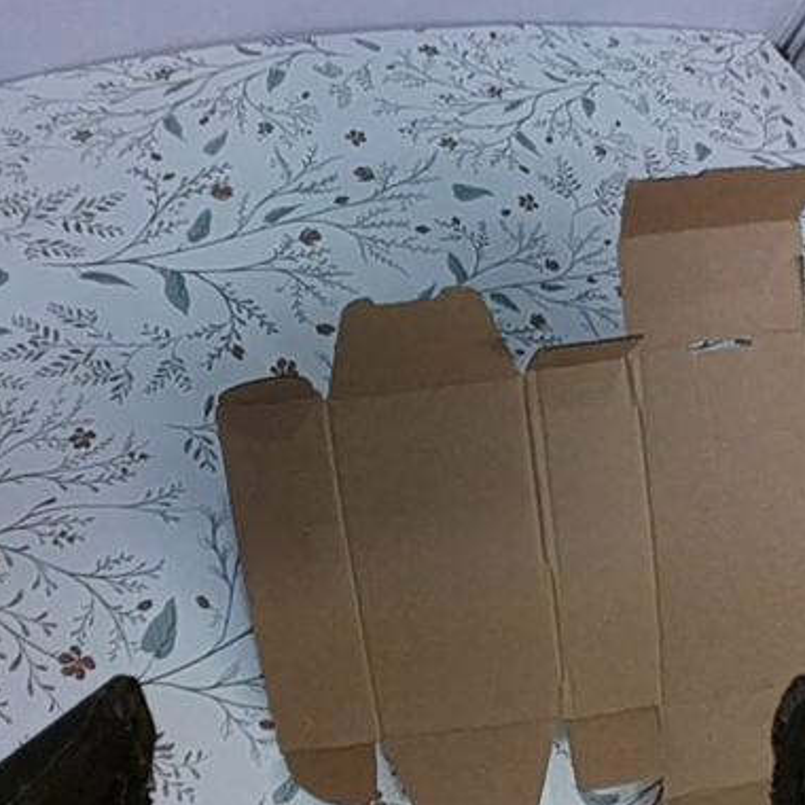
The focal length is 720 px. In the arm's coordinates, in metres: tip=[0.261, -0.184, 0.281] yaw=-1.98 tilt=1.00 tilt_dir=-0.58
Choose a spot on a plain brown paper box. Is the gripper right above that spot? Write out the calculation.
Plain brown paper box: pixel (625, 537)
Spot straight below the gripper: (322, 743)
Error right in the image: about 0.123 m
Error up in the image: about 0.091 m
Image right, in the arm's axes = (cos(yaw), sin(yaw)) = (cos(-1.98), sin(-1.98)) = (-0.398, -0.917)
Image up, in the arm's axes = (-sin(yaw), cos(yaw)) = (0.917, -0.398)
Move = error right * image right + error up * image up = 0.123 * (-0.398, -0.917) + 0.091 * (0.917, -0.398) = (0.034, -0.149) m
Goal = tip + move = (0.261, -0.184) + (0.034, -0.149) = (0.295, -0.333) m
Length of the move = sqrt(0.034^2 + (-0.149)^2) = 0.153 m
Lined up (within 0.02 m)? 0.153 >= 0.02, so no
